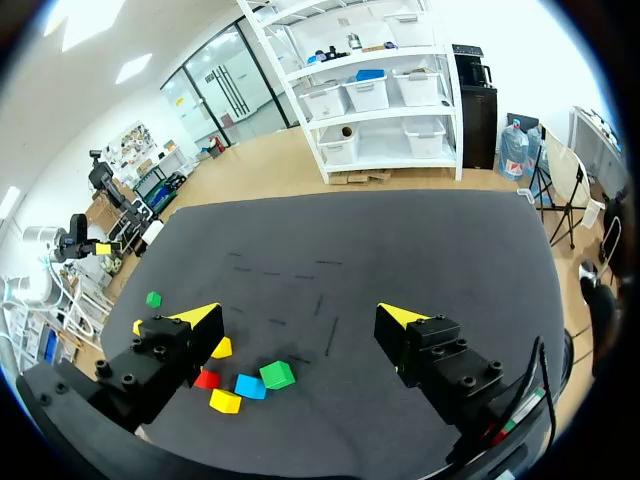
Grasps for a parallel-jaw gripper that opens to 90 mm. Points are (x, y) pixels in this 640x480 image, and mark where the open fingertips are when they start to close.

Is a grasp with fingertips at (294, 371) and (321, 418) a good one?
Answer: No

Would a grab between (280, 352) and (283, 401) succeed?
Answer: Yes

